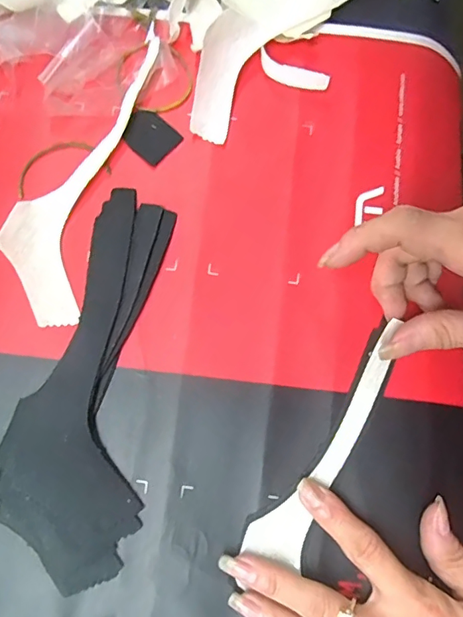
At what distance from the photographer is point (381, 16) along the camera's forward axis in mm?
319

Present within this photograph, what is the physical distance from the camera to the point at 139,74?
309mm

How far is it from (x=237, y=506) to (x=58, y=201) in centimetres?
20.1

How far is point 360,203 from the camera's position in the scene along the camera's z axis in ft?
0.972

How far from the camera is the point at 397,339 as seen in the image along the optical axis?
25.4 cm

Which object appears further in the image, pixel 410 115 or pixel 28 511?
pixel 410 115

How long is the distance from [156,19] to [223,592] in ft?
1.118

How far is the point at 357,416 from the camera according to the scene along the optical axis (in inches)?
10.63

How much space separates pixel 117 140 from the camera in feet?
0.986

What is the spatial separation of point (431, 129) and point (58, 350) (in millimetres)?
264

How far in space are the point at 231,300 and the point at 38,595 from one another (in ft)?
0.610

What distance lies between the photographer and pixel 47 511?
0.248 metres

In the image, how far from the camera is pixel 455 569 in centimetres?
24.0

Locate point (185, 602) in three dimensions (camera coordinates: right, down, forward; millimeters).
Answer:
(-24, 152, 248)

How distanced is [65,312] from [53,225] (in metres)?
0.052

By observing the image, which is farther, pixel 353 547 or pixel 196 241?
pixel 196 241

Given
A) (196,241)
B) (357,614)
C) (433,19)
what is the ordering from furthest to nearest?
(433,19), (196,241), (357,614)

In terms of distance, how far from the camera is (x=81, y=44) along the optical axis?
0.291 meters

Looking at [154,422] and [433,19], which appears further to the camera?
[433,19]

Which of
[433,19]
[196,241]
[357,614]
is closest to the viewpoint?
[357,614]

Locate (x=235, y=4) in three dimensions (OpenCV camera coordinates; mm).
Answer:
(2, -184, 307)

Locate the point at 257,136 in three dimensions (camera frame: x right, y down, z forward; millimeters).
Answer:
(16, -105, 307)

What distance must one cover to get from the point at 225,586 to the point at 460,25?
4.441 feet
